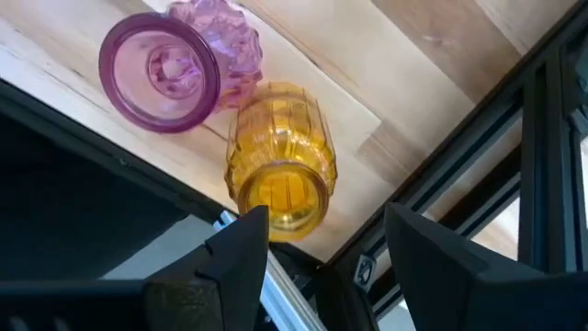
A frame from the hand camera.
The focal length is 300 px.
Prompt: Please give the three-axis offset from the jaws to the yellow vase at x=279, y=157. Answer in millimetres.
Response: left by 19 mm / up by 17 mm / forward by 17 mm

